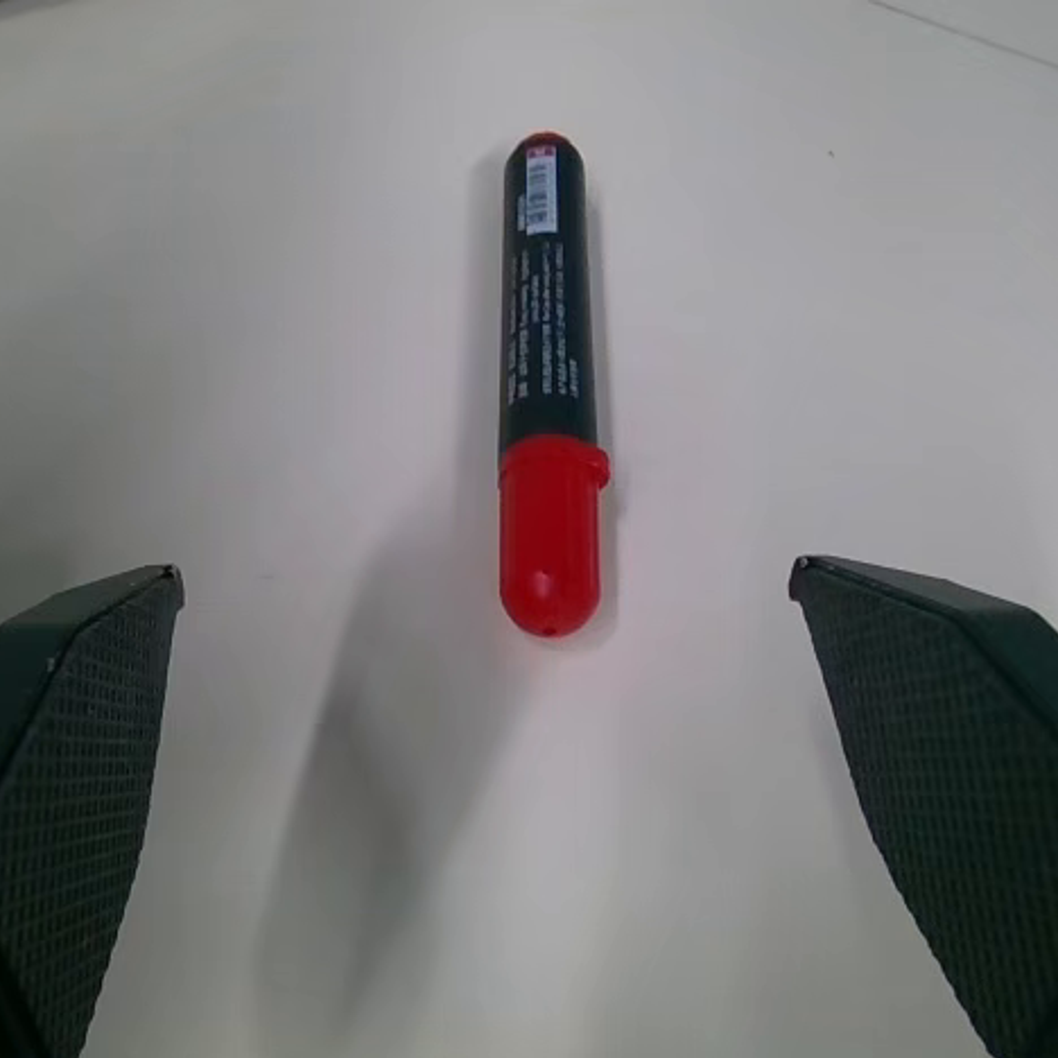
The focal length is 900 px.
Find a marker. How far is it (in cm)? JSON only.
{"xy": [550, 403], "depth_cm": 14.7}
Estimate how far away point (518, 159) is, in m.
0.19
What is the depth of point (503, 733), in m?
0.13
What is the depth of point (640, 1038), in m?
0.11
